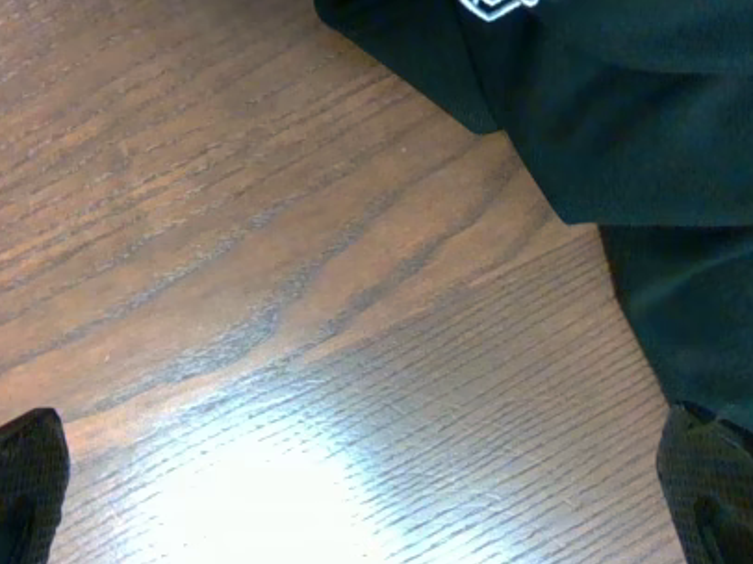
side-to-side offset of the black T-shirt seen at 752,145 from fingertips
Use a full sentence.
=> The TCP must translate sideways to align with the black T-shirt seen at 752,145, by 0.137 meters to the right.
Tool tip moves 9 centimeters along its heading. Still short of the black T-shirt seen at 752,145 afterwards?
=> Yes.
